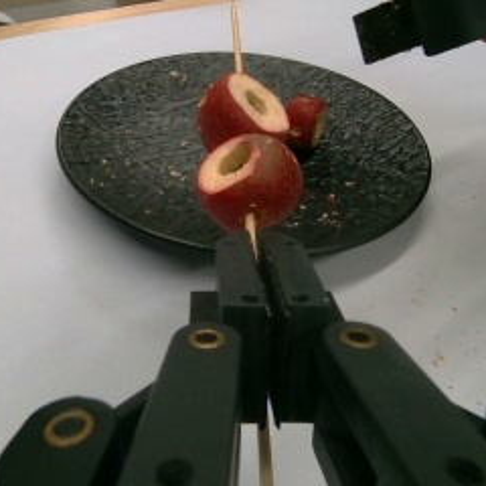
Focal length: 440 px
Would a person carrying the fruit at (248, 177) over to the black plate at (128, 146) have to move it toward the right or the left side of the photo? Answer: left
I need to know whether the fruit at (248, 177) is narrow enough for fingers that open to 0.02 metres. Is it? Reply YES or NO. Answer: NO
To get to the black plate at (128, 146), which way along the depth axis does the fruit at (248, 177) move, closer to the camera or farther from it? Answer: farther
